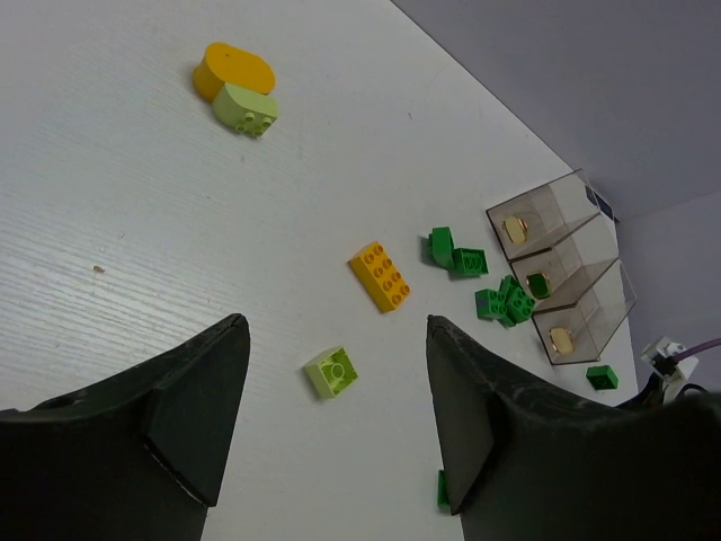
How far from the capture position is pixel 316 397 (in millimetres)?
371

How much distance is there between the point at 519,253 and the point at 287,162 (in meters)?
0.346

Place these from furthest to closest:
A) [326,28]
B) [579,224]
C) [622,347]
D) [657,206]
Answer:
1. [657,206]
2. [622,347]
3. [579,224]
4. [326,28]

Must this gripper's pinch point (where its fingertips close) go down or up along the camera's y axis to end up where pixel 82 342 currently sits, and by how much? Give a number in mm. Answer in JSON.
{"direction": "down", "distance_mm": 26}

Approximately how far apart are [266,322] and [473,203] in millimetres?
359

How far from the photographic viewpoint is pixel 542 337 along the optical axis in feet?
2.004

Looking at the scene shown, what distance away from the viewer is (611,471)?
4.8 cm

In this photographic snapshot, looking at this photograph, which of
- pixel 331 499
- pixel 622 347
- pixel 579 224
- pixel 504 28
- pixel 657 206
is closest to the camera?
pixel 331 499

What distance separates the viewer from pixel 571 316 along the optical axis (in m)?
0.572

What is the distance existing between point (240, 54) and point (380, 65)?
22.7 cm

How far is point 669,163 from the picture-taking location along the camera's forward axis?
2.642 feet

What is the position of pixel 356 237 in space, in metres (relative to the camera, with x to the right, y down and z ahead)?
(0.005, -0.038, 0.447)

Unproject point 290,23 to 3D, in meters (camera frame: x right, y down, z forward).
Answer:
(-0.066, -0.267, 0.466)

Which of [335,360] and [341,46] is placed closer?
[335,360]

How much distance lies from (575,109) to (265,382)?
0.684 metres

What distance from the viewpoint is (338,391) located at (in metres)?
0.362

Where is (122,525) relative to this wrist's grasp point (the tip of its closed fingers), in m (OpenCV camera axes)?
(-0.033, 0.025, -0.076)

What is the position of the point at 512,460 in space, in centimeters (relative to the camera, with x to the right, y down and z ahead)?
(2.5, 2.9, 6.8)

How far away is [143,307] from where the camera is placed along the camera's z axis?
30.4 centimetres

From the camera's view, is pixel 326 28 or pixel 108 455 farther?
pixel 326 28

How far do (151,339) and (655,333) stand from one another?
895mm

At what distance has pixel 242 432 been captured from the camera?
1.068 ft

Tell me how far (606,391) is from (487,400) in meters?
0.745

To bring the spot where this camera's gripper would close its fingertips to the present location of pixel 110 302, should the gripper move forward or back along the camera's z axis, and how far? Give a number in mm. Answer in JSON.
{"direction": "forward", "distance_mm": 142}

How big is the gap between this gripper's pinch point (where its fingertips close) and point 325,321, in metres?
0.249

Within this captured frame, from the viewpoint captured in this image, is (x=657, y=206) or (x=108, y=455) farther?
(x=657, y=206)

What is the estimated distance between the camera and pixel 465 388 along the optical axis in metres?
0.095
